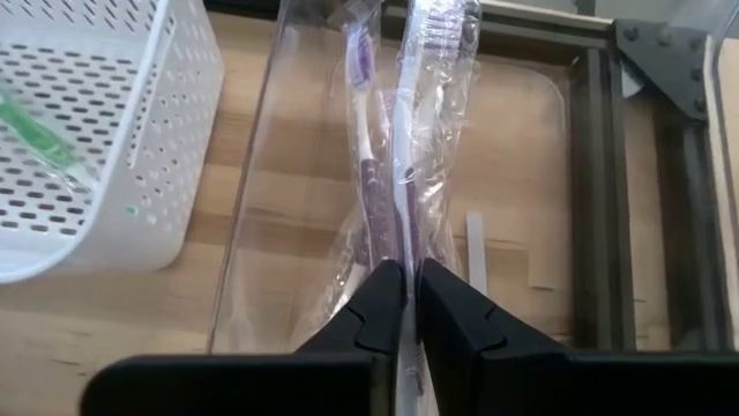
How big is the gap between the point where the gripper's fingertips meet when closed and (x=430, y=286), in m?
0.023

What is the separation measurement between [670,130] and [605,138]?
4.3cm

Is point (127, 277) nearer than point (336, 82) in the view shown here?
Yes

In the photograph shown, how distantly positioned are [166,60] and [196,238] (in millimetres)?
92

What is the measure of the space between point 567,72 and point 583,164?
0.201 feet

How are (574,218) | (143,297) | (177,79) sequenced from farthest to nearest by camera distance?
(574,218)
(143,297)
(177,79)

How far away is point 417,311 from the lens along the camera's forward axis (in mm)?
95

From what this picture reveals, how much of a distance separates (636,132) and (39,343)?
0.336 meters

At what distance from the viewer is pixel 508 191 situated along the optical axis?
0.207 m

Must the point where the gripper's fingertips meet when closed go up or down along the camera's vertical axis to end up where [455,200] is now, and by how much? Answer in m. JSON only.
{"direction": "up", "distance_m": 0.023}

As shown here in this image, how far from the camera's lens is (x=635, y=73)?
0.217m

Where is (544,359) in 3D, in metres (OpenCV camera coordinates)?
(0.018, 0.016, 0.040)

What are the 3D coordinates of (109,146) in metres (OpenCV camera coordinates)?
(-0.144, -0.033, 0.198)

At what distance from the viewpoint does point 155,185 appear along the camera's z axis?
0.472ft

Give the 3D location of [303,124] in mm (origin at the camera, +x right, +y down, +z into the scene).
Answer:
(-42, -48, 212)

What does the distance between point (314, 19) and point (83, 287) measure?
19.4 cm

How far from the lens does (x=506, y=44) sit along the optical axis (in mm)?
222

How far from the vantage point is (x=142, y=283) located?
0.186m

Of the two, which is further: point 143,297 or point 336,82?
point 336,82

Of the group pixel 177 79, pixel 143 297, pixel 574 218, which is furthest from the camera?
pixel 574 218

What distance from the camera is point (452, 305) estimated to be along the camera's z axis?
7.4 cm

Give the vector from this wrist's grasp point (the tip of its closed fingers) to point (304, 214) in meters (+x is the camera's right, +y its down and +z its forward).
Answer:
(-0.049, -0.015, 0.091)

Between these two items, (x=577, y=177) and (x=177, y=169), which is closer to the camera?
(x=177, y=169)

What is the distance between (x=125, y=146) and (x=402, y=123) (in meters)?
0.089

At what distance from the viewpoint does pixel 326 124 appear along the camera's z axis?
213mm

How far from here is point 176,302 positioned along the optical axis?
18.5 cm

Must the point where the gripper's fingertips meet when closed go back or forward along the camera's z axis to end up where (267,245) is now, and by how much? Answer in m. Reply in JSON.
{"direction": "forward", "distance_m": 0.086}
